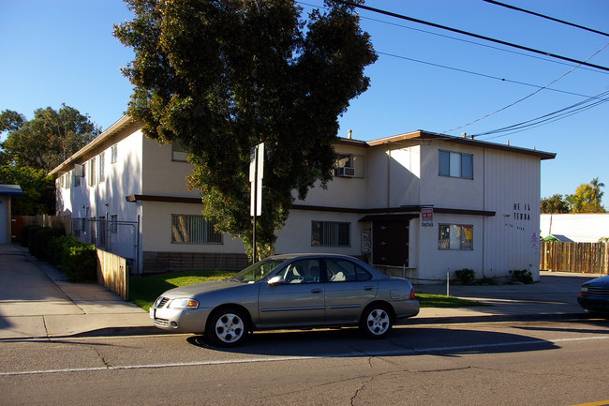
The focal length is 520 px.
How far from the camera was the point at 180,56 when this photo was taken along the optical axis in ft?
40.5

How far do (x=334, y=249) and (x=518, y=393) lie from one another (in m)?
16.2

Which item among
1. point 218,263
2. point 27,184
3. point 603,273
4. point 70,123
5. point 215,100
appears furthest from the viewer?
point 70,123

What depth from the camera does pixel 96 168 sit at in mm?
25422

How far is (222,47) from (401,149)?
34.5 ft

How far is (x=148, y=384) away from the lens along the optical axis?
20.5 ft

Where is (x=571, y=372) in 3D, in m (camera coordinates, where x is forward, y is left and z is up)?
(7.32, -3.77, -2.39)

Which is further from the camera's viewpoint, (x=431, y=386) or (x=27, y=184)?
(x=27, y=184)

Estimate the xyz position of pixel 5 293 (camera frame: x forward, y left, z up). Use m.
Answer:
(13.11, 7.56, -2.27)

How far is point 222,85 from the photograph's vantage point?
13742 millimetres

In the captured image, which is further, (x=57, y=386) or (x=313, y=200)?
(x=313, y=200)

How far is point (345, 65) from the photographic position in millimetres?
12914

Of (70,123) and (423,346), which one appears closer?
(423,346)

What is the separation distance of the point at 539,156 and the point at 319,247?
11.1 m

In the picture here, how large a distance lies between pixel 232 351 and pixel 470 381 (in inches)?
142

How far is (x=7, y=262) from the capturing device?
20453 mm

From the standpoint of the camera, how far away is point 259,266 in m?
9.44

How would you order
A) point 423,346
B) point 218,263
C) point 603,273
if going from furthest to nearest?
point 603,273 > point 218,263 > point 423,346

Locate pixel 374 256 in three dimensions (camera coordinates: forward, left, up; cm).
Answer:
(2217, -298, -228)

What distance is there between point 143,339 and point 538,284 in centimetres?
1886

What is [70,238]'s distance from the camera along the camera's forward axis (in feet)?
60.7

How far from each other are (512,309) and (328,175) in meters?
6.20

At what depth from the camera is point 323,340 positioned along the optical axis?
30.7ft
